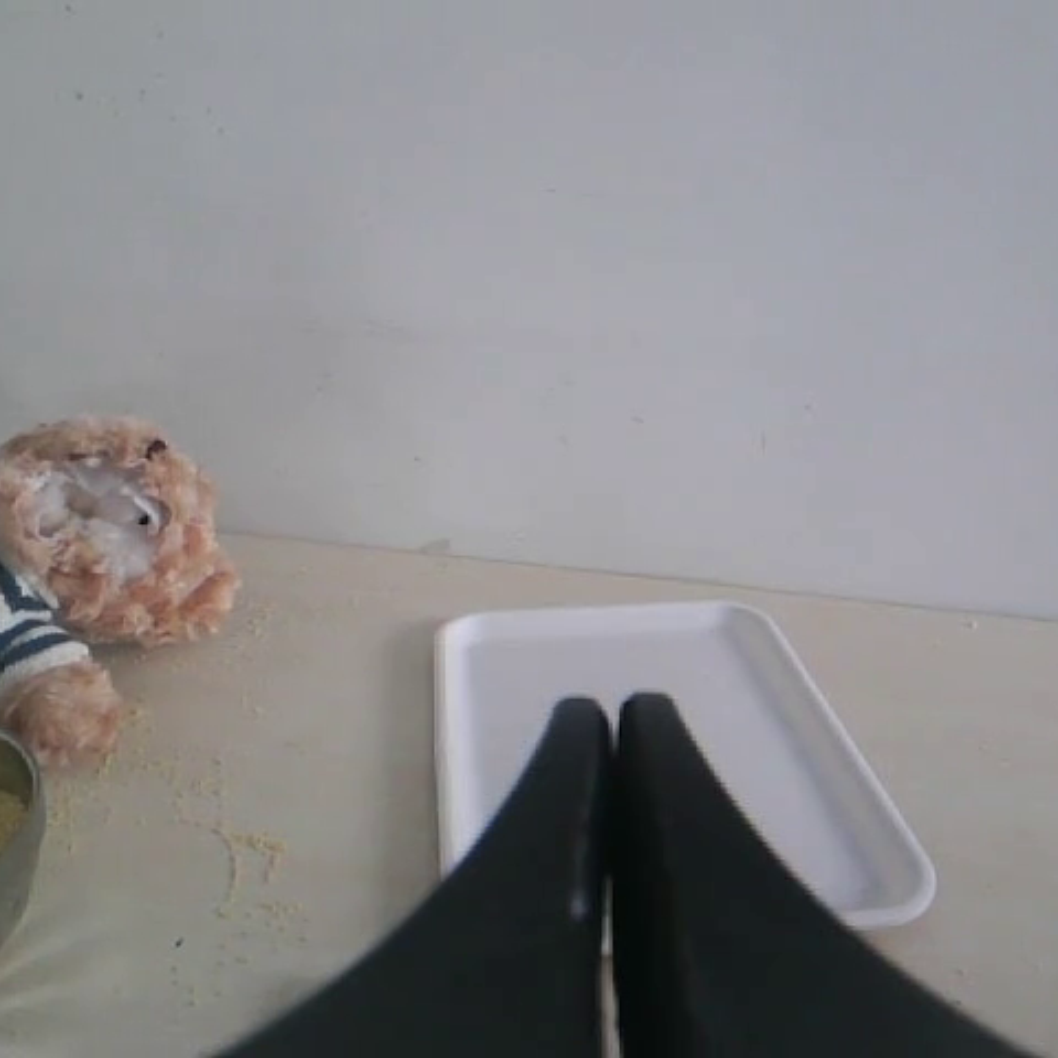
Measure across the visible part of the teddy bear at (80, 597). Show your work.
Physical size ≈ 17.8 cm
Endpoints: (80, 417), (80, 761)
Apparent size = 761 - 417 = 344 px
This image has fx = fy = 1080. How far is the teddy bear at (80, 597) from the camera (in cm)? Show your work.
Depth = focal length × physical size / apparent size = 1080 × 17.8 / 344 = 55.9 cm
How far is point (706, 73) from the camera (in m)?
0.58
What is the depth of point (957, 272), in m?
0.60
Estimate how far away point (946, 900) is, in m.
0.45
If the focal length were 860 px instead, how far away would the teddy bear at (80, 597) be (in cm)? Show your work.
Depth = focal length × physical size / apparent size = 860 × 17.8 / 344 = 44.5 cm
